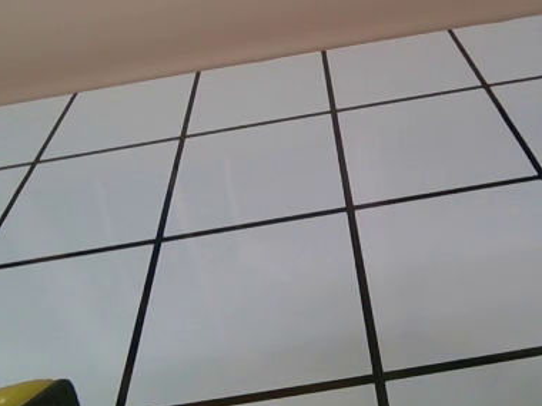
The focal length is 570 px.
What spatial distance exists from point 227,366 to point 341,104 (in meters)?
0.202

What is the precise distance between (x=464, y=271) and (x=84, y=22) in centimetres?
37.2

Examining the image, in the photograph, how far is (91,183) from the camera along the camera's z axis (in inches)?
14.02

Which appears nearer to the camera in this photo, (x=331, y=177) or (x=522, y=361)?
(x=522, y=361)

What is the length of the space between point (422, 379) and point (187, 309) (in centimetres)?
10.9

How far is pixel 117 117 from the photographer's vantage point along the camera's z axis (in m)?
0.418

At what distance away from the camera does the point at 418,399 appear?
197 millimetres

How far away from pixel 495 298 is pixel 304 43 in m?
0.303

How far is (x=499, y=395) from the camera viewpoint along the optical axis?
19.0cm

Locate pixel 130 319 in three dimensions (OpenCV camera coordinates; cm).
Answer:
(-6.2, 5.2, 25.9)

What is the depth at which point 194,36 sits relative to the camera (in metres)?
0.469

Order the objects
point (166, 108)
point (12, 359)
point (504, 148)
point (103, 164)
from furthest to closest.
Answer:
1. point (166, 108)
2. point (103, 164)
3. point (504, 148)
4. point (12, 359)

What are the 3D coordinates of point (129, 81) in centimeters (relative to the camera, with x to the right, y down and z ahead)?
(-11.9, -10.3, 49.2)

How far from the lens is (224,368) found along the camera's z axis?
0.746 ft

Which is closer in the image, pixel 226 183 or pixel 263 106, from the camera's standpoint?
pixel 226 183

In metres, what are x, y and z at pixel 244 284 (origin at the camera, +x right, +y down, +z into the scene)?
(-0.011, 0.037, 0.261)

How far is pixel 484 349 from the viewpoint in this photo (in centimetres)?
20.6

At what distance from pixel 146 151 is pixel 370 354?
8.49 inches

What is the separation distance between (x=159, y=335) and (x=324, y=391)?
0.079 m

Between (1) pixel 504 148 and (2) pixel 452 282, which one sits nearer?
(2) pixel 452 282

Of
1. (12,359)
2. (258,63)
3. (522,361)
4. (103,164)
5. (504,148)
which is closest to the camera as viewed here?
(522,361)

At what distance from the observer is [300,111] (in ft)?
1.223

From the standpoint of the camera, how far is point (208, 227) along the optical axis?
0.299 m
